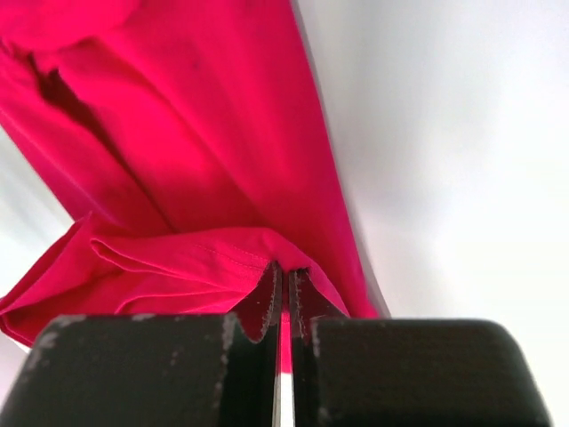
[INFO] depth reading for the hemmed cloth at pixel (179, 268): 0.195m
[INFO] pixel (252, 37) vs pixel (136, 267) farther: Pixel (136, 267)
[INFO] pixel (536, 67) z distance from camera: 0.129m
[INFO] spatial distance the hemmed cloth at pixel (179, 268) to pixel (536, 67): 0.188m
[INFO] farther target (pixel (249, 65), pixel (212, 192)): Pixel (212, 192)
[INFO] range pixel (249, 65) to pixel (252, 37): 0.012m
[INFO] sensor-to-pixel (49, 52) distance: 0.199m
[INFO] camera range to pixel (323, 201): 0.185m
